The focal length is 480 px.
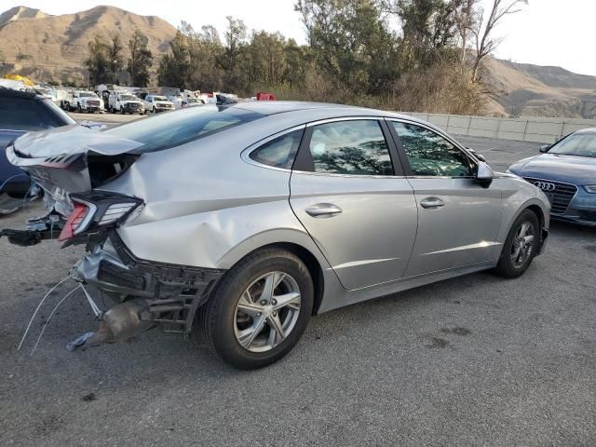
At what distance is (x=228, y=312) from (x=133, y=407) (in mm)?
706

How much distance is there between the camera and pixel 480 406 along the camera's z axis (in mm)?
2762

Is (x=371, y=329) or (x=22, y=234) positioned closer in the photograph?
(x=22, y=234)

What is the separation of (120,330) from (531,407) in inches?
93.2

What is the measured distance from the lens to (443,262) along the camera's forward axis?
400 centimetres

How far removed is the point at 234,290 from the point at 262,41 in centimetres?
6687

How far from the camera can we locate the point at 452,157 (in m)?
4.14

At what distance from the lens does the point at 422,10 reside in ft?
104

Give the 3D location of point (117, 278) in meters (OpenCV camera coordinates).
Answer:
(-0.96, 0.30, 2.55)

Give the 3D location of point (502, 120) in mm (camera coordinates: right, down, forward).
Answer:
(9199, -4631, 21469)

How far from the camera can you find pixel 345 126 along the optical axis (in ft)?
11.3

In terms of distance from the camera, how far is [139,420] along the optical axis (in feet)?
8.11

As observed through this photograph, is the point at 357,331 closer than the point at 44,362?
No

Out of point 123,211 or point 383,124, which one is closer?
point 123,211

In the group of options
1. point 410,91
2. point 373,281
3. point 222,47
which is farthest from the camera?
point 222,47

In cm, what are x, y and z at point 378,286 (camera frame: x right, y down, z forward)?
(61, 47, 360)

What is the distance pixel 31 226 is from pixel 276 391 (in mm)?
1900

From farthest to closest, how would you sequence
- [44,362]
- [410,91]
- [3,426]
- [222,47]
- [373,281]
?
[222,47] > [410,91] > [373,281] > [44,362] > [3,426]

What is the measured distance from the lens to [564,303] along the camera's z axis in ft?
14.3

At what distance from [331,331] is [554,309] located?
210 cm

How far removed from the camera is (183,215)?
8.46ft

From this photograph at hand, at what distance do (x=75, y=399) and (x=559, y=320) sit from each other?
3.65 m

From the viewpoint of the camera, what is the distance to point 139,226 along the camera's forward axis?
2492 millimetres
